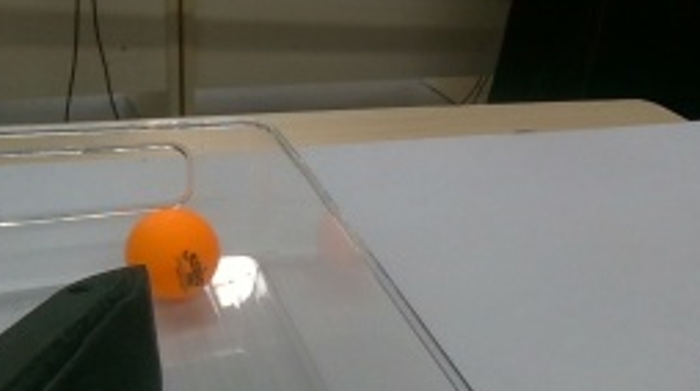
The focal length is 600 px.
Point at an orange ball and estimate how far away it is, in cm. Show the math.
Position in the image: (172, 243)
Edges: (145, 215), (203, 285)
Size in pixels = √((203 - 145)² + (285 - 215)²) = 91 px
True size ≈ 4.0 cm
Depth = focal length · true size / size in pixels = 600 · 4.0 / 91 = 26.4 cm
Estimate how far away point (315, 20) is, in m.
1.539
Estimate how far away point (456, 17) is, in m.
1.722
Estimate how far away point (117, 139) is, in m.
0.242
